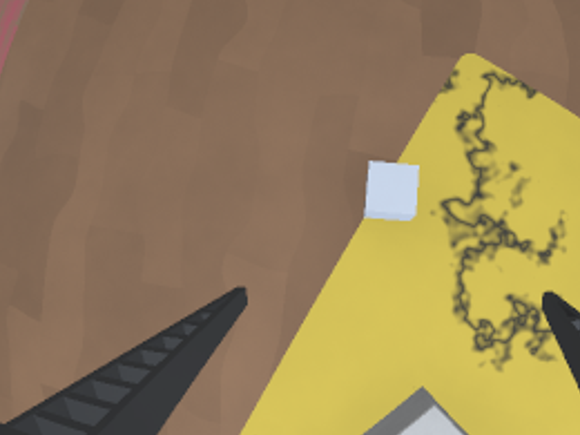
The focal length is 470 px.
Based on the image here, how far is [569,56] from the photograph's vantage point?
0.890 ft

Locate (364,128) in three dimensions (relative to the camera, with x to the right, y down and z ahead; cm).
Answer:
(4.5, -5.4, 28.3)

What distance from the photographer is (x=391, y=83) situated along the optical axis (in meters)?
0.28

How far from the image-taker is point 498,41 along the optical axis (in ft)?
0.92

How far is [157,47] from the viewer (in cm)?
30.9

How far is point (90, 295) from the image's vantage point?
0.958 feet

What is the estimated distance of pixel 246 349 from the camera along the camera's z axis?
27.5 cm

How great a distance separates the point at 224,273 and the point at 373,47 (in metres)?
0.17

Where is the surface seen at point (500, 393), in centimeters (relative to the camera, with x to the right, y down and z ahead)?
(11.9, 10.8, 24.9)

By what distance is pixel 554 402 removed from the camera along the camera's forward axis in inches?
9.55

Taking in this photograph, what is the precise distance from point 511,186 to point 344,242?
108mm

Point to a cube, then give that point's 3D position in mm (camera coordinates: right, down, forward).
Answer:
(391, 190), at (54, -14, 246)

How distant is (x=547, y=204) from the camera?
0.26 metres
